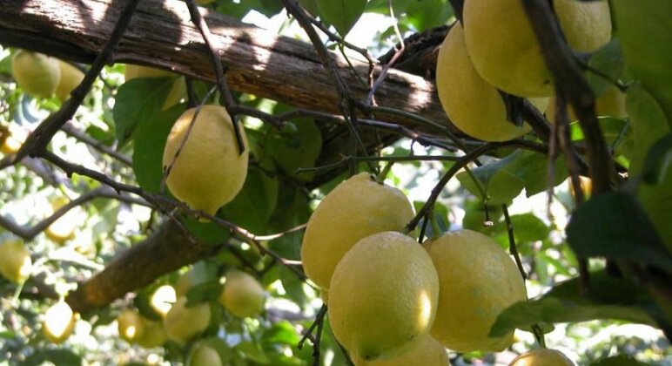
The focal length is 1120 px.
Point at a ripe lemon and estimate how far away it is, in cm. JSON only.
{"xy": [383, 296], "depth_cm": 80.4}
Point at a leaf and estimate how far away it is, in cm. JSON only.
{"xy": [579, 304], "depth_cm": 68.1}
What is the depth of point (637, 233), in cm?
63.1
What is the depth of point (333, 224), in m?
0.936
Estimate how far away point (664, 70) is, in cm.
72.5
